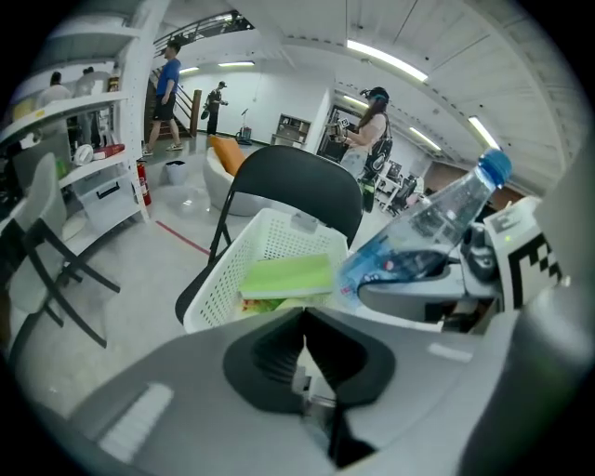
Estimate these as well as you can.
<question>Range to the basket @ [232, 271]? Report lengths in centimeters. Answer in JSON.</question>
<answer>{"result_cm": 27.3}</answer>
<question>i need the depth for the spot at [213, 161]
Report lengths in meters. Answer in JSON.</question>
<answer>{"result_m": 1.021}</answer>
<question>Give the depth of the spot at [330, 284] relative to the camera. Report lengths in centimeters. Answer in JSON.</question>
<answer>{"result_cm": 30.7}</answer>
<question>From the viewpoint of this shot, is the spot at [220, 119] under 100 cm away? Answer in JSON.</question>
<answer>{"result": false}</answer>
